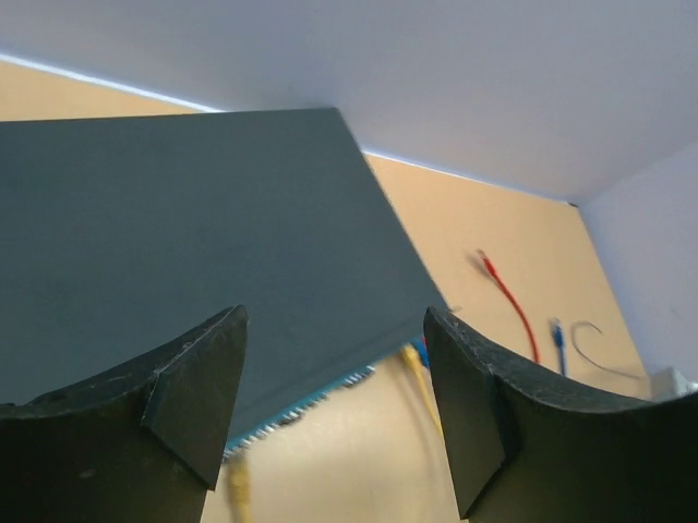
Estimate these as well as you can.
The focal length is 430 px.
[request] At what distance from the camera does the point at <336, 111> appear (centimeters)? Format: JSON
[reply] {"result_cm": 51.1}
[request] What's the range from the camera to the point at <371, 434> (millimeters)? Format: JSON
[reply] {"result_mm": 410}
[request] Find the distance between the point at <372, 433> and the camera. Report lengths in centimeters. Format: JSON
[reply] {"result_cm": 41.1}
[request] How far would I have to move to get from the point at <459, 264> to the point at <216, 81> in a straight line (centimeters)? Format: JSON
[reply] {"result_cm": 37.3}
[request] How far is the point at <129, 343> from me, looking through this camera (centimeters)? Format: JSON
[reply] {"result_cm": 29.4}
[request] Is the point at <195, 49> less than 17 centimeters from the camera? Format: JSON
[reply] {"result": false}
